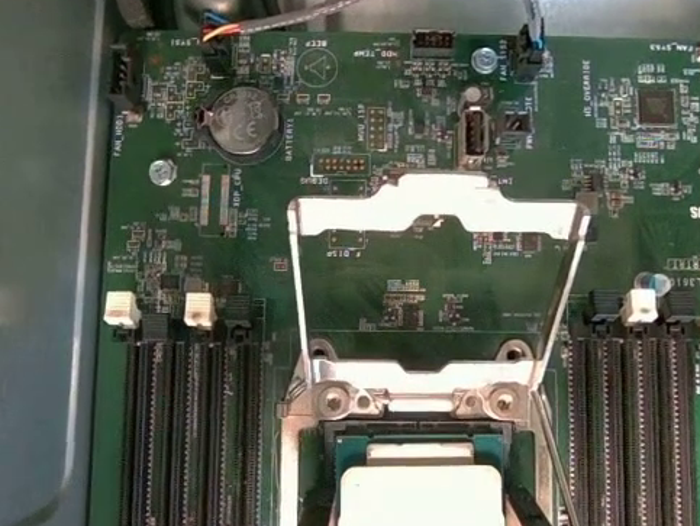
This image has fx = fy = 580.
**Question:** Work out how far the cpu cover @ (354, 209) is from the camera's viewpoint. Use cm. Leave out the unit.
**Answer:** 11.7

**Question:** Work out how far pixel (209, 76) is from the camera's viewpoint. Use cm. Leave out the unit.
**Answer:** 17.4

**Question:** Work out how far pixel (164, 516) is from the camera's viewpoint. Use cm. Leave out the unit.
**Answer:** 15.9

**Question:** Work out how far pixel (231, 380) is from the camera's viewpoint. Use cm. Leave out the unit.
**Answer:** 16.1

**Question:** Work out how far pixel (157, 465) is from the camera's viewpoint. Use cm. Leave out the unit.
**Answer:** 16.0

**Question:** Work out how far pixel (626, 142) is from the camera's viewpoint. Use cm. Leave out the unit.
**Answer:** 16.6

